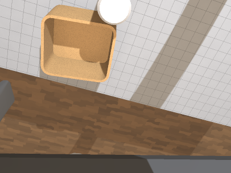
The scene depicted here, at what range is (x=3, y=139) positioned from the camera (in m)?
1.933

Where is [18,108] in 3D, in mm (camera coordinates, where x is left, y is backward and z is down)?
(760, -1751, 172)

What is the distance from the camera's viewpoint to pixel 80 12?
0.435 m

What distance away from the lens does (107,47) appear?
0.507 metres

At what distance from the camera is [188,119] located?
1.822m

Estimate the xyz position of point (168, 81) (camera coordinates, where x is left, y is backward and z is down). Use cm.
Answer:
(-13.6, -56.4, -1.2)

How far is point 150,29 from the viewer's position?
487mm

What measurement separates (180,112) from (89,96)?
113.4 centimetres

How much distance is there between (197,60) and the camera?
53.0 centimetres

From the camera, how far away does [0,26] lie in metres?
0.483

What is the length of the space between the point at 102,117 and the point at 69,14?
144.9 cm

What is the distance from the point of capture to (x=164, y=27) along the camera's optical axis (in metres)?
0.485

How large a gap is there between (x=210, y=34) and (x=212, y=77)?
0.387ft
